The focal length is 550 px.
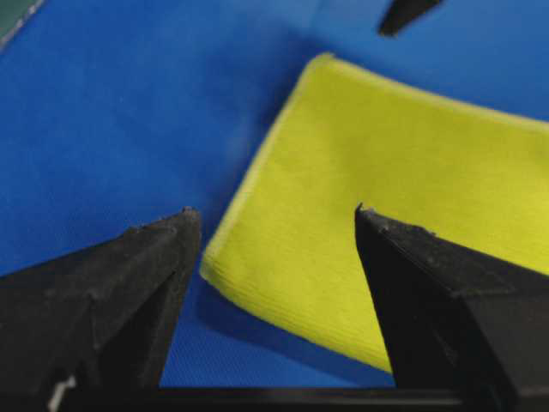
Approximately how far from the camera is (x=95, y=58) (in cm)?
32.6

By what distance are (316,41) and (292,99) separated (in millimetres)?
57

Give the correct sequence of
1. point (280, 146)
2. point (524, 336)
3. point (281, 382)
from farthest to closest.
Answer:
point (280, 146), point (281, 382), point (524, 336)

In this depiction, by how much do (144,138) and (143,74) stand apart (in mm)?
49

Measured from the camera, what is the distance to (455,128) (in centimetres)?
29.9

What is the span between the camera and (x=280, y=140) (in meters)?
0.293

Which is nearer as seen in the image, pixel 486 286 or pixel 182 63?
pixel 486 286

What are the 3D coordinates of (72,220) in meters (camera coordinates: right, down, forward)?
(-0.094, 0.009, 0.268)

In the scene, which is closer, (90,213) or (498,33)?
(90,213)

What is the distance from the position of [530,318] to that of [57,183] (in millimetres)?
249

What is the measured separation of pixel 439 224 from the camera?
268 millimetres

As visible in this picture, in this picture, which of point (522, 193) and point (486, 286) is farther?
point (522, 193)

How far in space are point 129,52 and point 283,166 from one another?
0.125 m

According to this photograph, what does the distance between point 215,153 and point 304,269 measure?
82mm

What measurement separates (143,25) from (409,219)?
0.668ft

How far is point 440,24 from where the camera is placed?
0.351 m

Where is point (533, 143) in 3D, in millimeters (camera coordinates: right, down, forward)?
(144, -31, 291)

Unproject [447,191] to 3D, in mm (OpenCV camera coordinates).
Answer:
(93, -5, 278)

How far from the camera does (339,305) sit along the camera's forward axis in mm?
247

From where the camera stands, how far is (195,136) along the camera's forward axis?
0.976ft

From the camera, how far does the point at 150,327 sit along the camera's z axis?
0.405 feet

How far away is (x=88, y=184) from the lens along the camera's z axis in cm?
27.9

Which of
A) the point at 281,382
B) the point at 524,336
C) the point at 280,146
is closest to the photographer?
the point at 524,336
